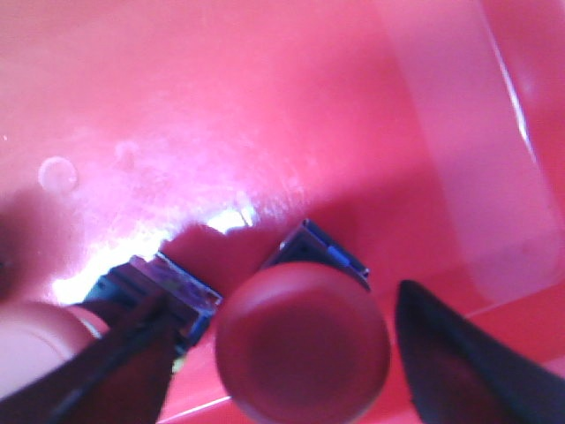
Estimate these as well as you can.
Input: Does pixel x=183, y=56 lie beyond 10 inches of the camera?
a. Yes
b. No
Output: b. No
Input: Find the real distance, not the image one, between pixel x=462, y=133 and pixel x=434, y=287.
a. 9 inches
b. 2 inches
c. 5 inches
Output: b. 2 inches
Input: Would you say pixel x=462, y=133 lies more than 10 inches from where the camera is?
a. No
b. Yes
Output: a. No
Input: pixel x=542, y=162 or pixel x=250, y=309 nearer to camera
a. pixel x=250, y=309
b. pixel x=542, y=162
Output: a. pixel x=250, y=309
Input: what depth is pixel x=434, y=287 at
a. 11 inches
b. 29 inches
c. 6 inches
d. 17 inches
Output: c. 6 inches
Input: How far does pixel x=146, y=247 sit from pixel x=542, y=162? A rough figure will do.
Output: 6 inches
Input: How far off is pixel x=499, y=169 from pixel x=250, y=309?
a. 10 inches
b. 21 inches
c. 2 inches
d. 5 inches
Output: d. 5 inches
